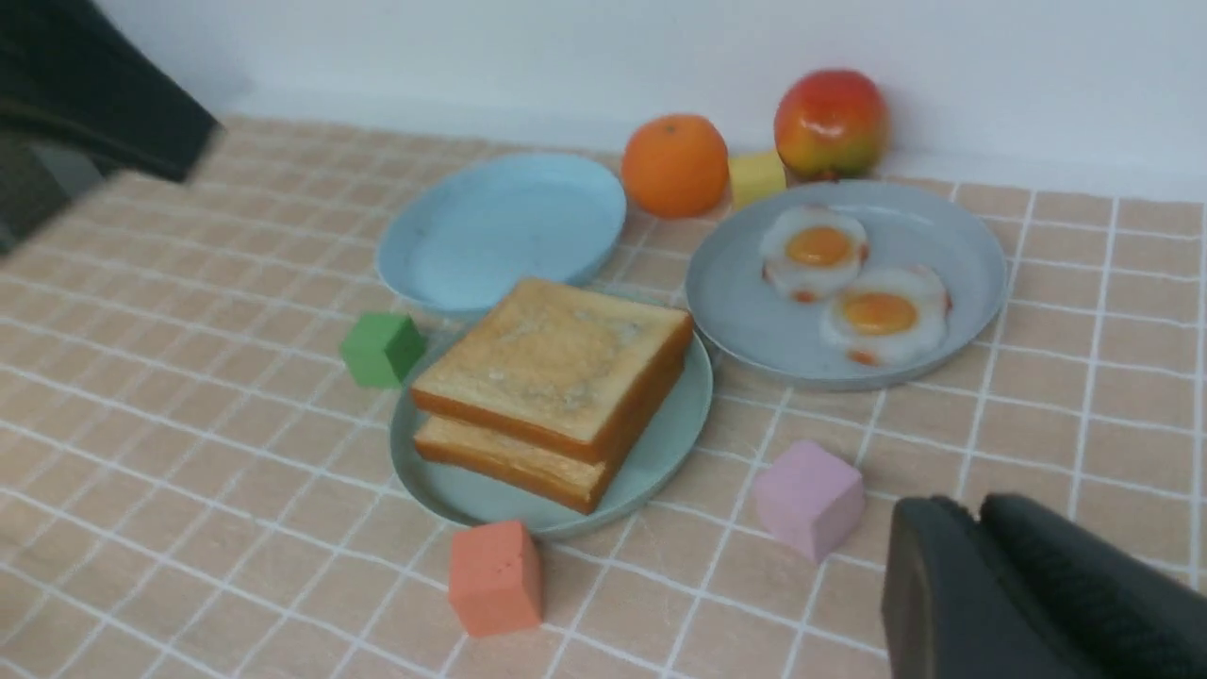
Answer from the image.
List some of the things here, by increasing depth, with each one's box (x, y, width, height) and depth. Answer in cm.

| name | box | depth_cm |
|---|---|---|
| pink cube | [753, 440, 112, 123] | 38.6 |
| red cube | [448, 521, 94, 117] | 38.6 |
| toast bread slice | [414, 416, 209, 99] | 44.3 |
| toast bread slice | [410, 278, 283, 186] | 46.2 |
| green plate | [390, 330, 323, 209] | 47.6 |
| fried egg | [820, 266, 131, 100] | 49.7 |
| green cube | [340, 313, 85, 76] | 53.2 |
| gray plate | [685, 180, 322, 210] | 54.7 |
| fried egg | [760, 206, 108, 97] | 55.5 |
| red apple | [774, 69, 116, 112] | 57.2 |
| yellow cube | [729, 151, 58, 58] | 59.1 |
| orange fruit | [620, 113, 109, 106] | 59.8 |
| light blue plate | [376, 153, 251, 166] | 65.7 |

